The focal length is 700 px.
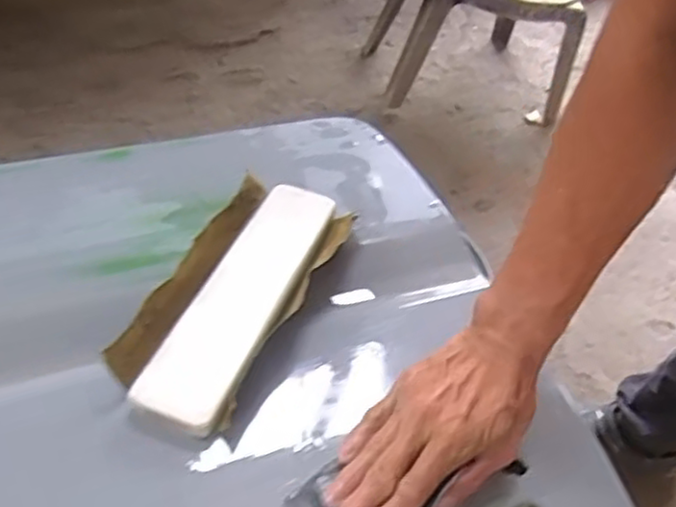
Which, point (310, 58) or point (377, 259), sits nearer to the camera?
point (377, 259)

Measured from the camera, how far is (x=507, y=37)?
2016mm

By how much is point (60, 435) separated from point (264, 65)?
150.2 centimetres

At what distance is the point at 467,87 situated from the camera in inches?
74.60

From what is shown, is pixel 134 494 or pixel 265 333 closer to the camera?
pixel 134 494

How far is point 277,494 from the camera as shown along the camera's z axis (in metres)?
0.46

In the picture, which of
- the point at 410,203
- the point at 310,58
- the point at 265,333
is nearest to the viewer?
the point at 265,333

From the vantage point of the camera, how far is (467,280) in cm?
61.5

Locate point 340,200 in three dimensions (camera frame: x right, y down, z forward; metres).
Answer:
(0.003, -0.051, 0.662)

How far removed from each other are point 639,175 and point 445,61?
1.60 metres

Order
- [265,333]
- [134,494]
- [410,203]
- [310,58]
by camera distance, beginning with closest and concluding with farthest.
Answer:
[134,494]
[265,333]
[410,203]
[310,58]

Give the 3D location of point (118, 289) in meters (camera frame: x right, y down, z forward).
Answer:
(-0.176, 0.028, 0.567)

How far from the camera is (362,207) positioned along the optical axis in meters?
0.66

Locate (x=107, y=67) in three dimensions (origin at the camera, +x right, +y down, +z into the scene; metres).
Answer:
(-0.593, -0.479, 1.783)

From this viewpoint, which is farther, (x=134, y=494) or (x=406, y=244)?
(x=406, y=244)

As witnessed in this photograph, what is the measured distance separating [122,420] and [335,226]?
23.6 centimetres

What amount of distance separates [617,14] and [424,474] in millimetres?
303

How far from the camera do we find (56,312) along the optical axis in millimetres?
544

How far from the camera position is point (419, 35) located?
161.9 centimetres

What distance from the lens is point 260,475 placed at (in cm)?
47.2

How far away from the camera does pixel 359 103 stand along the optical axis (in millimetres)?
1762

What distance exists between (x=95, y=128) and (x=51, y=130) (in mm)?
95

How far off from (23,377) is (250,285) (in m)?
0.18
